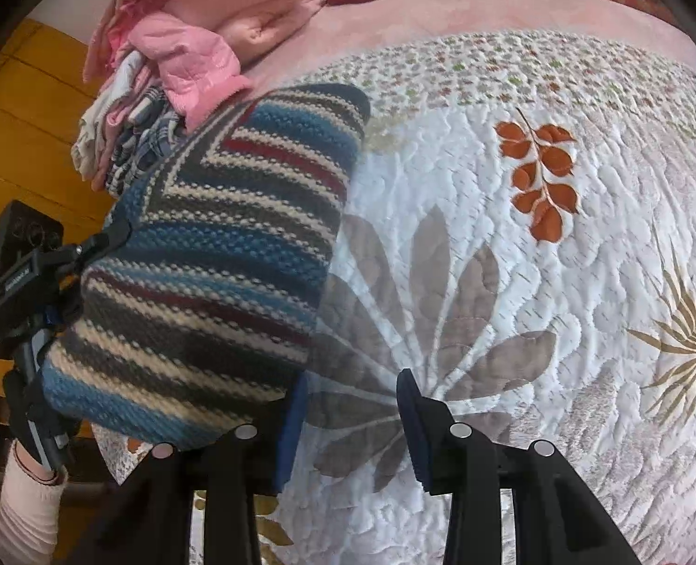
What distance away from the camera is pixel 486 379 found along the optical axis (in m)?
0.131

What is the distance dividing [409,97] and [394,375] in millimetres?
238

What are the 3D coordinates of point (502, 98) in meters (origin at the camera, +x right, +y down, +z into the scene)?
(0.124, -0.152, 0.174)

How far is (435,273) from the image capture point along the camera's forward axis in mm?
164

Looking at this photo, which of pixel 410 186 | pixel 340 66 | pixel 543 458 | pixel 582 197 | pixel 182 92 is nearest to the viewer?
pixel 543 458

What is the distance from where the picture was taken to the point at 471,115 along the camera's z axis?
183 mm

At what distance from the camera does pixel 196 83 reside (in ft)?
1.401

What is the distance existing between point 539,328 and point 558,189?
0.283ft

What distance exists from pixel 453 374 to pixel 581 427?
7.9cm

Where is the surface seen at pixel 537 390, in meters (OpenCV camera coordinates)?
(0.096, 0.053, 0.115)

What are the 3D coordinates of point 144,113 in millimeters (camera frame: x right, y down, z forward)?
(-434, -373, 421)

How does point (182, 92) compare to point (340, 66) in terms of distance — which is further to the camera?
point (182, 92)

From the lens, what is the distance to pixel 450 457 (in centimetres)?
6.6

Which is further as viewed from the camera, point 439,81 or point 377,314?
point 439,81

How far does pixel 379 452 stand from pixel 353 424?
2.4cm

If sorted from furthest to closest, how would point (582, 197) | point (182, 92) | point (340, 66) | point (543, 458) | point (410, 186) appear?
point (182, 92), point (340, 66), point (410, 186), point (582, 197), point (543, 458)

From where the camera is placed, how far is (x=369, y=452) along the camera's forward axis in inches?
5.79

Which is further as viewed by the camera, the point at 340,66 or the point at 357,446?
the point at 340,66

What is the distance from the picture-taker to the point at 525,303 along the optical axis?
0.132 meters

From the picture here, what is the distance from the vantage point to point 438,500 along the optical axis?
11.7 centimetres

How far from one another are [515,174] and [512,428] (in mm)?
151

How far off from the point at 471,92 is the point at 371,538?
340 mm

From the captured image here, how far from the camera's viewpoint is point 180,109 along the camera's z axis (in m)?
0.423
